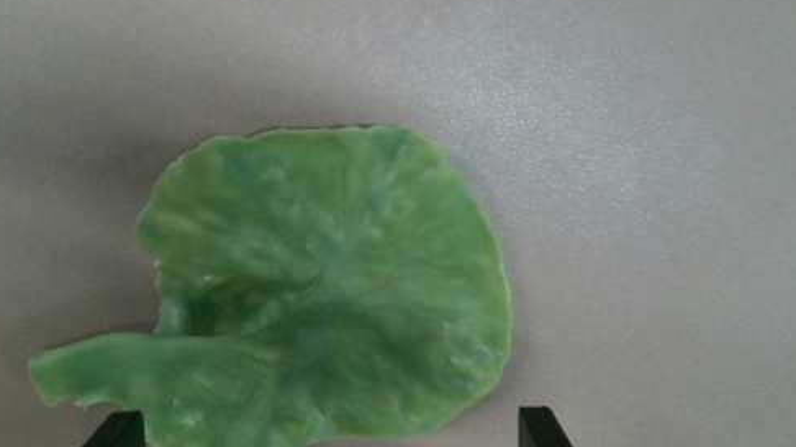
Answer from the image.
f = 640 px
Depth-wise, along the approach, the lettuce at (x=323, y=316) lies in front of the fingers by 3cm.
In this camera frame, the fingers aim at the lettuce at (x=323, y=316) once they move up.
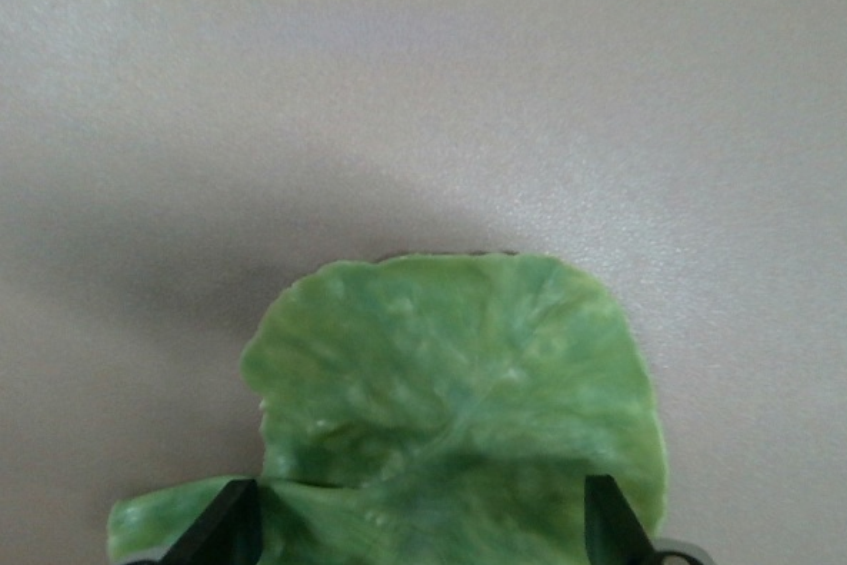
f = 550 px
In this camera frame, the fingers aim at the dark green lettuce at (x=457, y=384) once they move up.
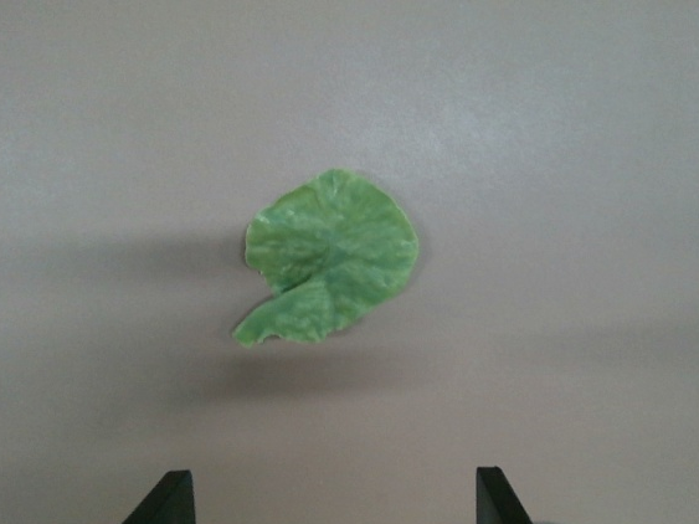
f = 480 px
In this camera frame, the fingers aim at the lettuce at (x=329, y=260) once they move up.
